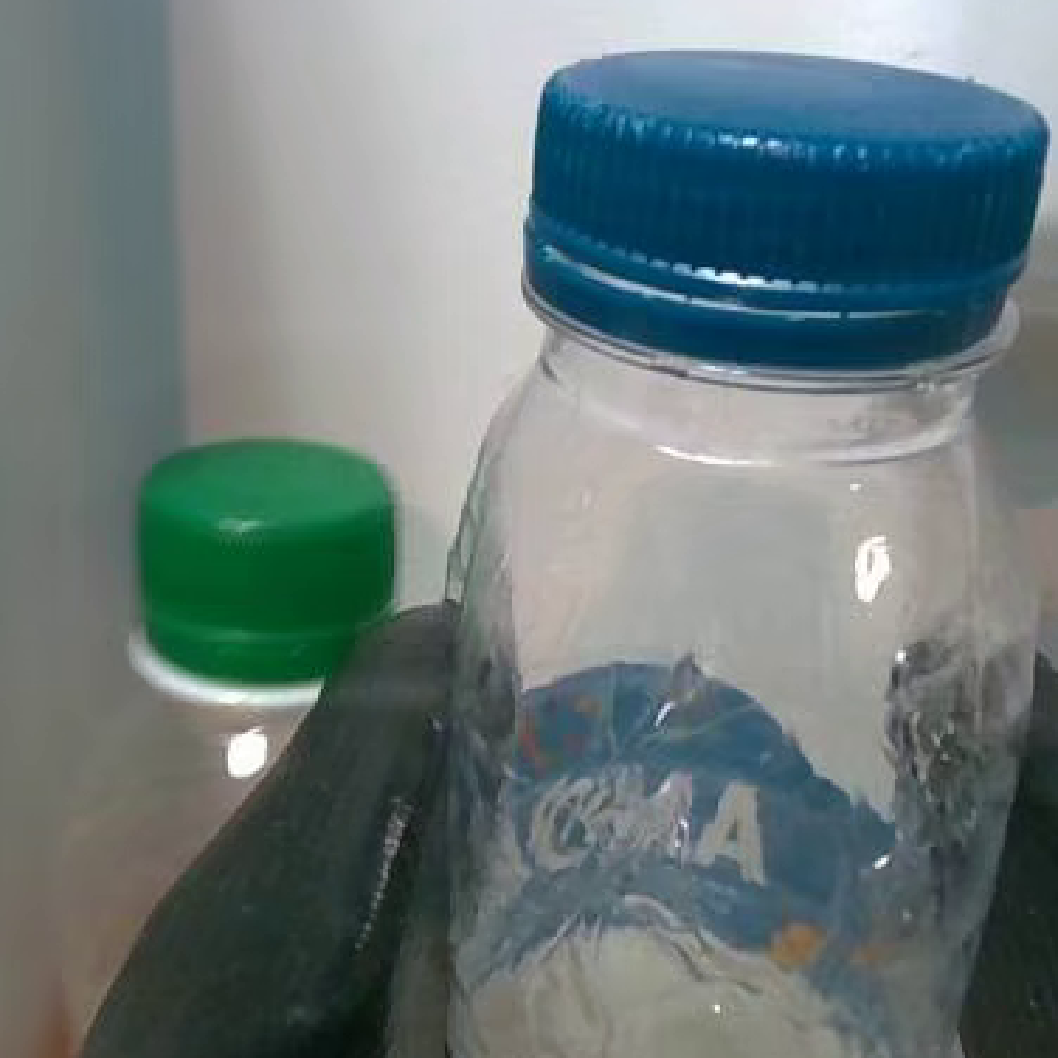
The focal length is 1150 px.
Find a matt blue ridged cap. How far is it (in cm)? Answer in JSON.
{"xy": [749, 209], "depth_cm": 5.8}
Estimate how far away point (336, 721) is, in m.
0.08
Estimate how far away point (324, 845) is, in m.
0.07
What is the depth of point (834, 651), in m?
0.07
